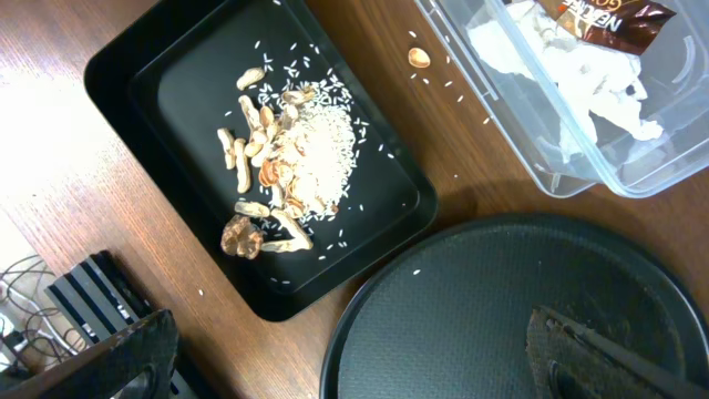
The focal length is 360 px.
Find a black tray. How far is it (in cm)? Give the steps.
Position in the image: (163, 73)
Endpoints: (171, 201), (352, 72)
Apparent size = √((352 − 171)² + (201 − 72)²) = 222 px
True size ≈ 19.3 cm
Depth = focal length × true size ÷ apparent size = 360 × 19.3 ÷ 222 = 31.3 cm
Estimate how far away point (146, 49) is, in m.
0.31
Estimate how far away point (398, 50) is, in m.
0.32
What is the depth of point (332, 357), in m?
0.34
